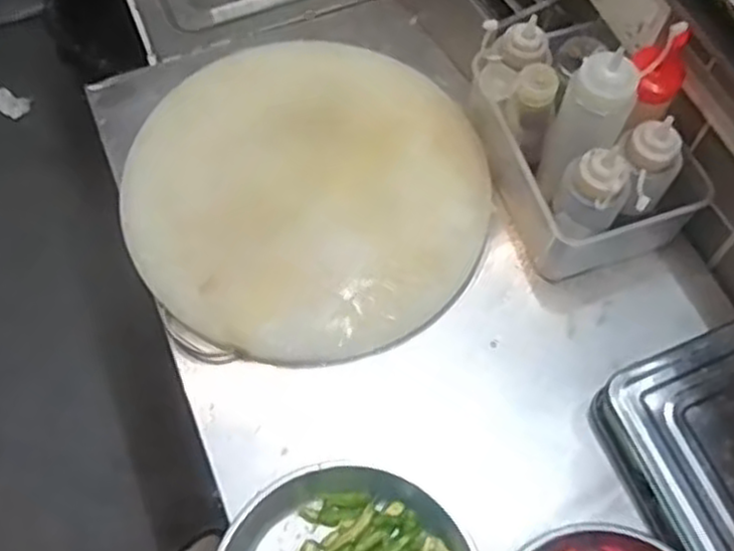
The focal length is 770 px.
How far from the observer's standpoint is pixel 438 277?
0.87m

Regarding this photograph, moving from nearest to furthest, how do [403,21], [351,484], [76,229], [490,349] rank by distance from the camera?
[351,484] < [490,349] < [403,21] < [76,229]

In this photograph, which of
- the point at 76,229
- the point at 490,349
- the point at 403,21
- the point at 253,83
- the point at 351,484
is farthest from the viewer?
the point at 76,229

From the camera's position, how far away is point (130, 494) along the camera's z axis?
1.55 m

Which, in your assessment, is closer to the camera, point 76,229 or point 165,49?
point 165,49

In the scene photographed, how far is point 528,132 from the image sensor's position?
827mm

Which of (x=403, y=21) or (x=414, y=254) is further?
(x=403, y=21)

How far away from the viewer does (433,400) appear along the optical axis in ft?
2.71

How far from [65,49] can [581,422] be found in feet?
3.78

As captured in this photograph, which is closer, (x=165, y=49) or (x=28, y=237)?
(x=165, y=49)

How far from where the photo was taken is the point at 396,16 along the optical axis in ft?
3.50

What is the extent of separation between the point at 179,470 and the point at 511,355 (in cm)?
93.2

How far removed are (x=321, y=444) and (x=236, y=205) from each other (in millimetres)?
297

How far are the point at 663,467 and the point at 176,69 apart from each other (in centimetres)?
76.0

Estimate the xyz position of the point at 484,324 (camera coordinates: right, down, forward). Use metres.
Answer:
(0.132, 0.055, 0.864)

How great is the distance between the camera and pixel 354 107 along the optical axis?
0.94 metres

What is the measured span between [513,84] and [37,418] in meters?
1.31

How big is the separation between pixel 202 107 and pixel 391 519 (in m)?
0.54

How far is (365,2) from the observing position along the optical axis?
1080 mm

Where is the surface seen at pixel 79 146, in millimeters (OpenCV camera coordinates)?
(-646, -291, 1727)

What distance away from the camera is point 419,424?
2.670 ft

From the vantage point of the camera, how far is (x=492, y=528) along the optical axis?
75.3 centimetres

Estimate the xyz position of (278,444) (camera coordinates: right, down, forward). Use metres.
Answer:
(-0.092, 0.176, 0.796)
